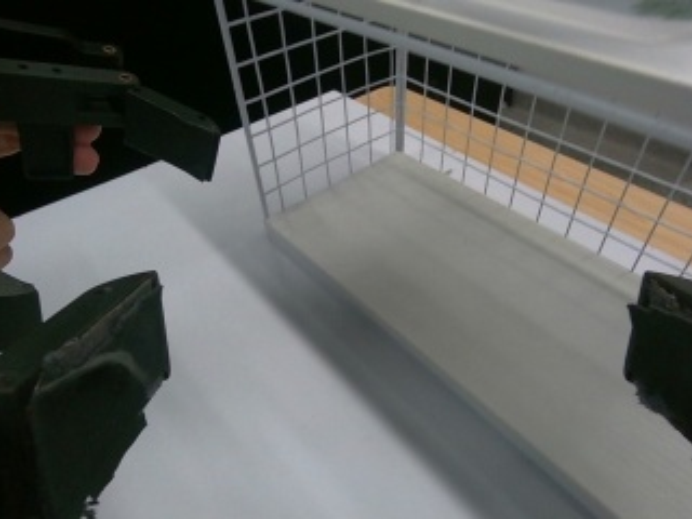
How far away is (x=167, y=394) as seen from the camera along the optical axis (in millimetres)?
293

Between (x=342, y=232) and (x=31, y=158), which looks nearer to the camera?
(x=31, y=158)

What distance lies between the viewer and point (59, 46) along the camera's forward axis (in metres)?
0.187

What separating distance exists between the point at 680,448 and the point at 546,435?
0.065m

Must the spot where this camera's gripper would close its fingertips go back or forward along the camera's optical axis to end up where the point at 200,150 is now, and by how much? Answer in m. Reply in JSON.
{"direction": "forward", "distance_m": 0.076}

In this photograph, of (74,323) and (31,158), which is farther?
(31,158)

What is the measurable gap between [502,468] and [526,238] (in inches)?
6.75

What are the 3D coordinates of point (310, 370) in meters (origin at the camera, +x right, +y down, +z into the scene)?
(-0.022, 0.071, 0.300)

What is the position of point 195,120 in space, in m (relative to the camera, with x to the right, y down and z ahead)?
(-0.058, -0.054, 0.184)

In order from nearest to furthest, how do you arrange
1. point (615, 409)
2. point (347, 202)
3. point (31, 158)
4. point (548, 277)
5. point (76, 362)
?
point (76, 362) < point (31, 158) < point (615, 409) < point (548, 277) < point (347, 202)

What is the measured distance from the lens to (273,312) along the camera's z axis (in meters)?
0.336

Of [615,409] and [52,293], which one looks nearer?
[615,409]

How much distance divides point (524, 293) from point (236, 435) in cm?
20.3

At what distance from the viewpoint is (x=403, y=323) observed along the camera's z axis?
302 millimetres

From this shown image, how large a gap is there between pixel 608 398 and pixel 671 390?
206 mm

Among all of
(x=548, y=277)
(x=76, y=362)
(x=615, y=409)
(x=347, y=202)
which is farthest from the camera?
(x=347, y=202)

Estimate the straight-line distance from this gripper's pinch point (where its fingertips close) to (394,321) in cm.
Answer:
19.6

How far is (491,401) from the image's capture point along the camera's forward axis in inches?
10.18

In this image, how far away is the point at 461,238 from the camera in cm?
35.6

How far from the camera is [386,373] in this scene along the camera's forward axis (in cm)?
29.4

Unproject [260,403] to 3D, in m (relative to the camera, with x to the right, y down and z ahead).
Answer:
(-0.051, 0.087, 0.285)

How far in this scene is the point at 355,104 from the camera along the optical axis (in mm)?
557

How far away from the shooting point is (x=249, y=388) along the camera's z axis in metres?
0.293

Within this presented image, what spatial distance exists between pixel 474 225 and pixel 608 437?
177mm

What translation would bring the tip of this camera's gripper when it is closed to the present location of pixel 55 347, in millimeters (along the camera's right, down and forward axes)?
(-49, 5, -50)

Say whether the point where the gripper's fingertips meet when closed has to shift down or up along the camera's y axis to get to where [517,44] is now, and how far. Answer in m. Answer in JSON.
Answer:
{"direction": "up", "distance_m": 0.072}

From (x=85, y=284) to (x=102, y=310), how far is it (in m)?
0.340
